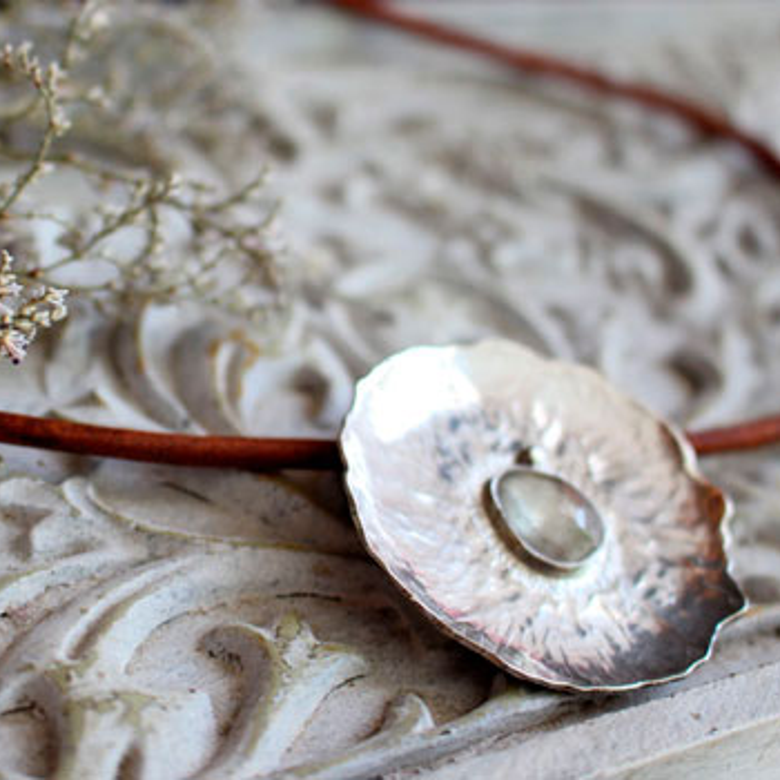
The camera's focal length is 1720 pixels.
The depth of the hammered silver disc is 15.3 cm.
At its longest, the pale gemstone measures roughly 1.1 cm.
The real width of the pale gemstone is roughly 0.7 cm.
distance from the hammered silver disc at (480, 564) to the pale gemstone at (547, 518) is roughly 0.8 cm
